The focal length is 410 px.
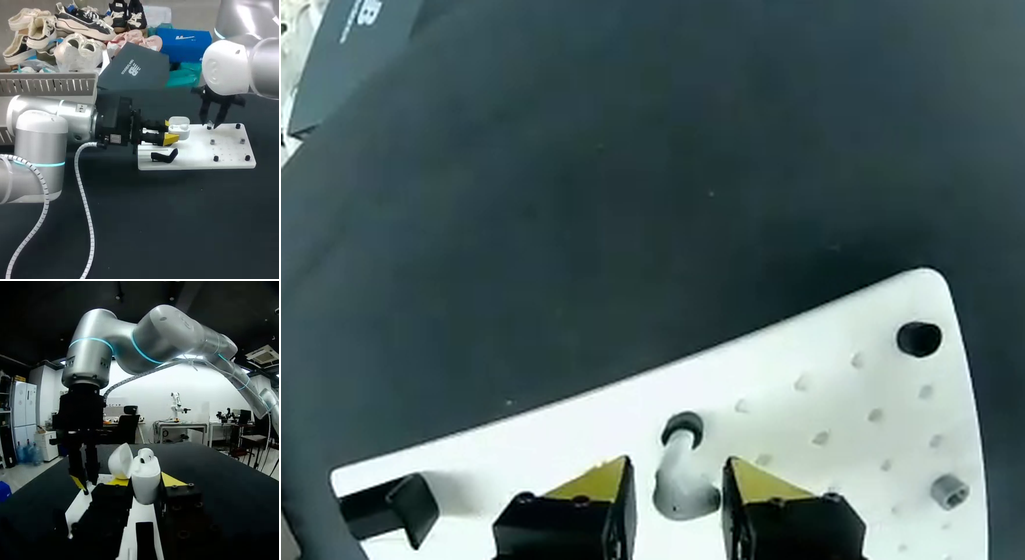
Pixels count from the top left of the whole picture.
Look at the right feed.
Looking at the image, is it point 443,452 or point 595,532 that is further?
point 443,452

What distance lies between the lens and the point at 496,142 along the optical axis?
0.497 feet

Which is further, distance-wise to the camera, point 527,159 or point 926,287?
point 527,159

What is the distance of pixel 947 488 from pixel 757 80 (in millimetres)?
161

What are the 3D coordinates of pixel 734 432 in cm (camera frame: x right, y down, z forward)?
(2.6, 4.9, 12.3)

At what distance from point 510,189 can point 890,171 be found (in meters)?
0.140

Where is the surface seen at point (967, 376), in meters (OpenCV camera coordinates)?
(0.108, 0.032, 0.110)

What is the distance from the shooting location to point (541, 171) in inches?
5.79

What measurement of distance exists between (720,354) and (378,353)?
0.152 meters

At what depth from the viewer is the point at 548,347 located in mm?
144

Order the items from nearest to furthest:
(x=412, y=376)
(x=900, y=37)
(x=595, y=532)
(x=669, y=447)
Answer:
(x=595, y=532), (x=669, y=447), (x=900, y=37), (x=412, y=376)

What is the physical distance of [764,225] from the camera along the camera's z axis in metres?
0.133

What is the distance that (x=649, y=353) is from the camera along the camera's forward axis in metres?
0.138

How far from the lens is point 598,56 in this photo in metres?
0.146

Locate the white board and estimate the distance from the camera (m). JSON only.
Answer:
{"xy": [849, 391], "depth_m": 0.117}

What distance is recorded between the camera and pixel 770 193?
133 millimetres

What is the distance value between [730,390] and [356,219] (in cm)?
18.7

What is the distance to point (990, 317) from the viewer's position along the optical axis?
0.383ft

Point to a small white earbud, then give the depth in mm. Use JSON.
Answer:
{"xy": [682, 455], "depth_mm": 102}
